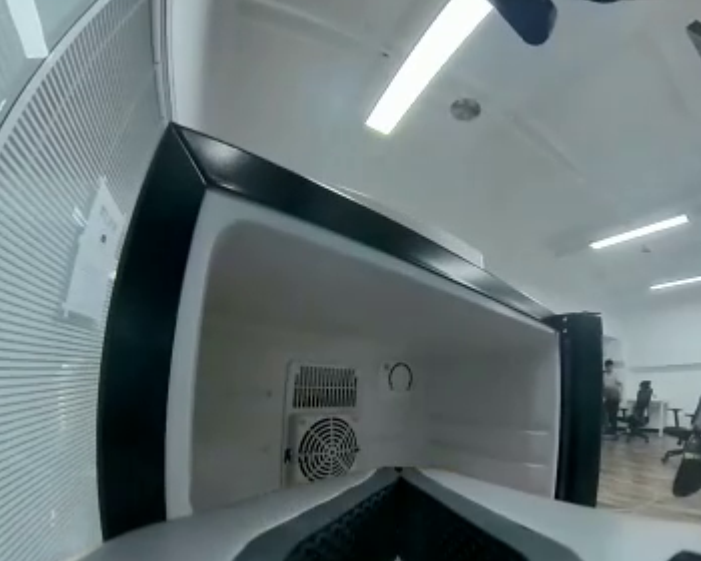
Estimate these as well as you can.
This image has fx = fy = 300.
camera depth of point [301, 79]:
243.0 cm.
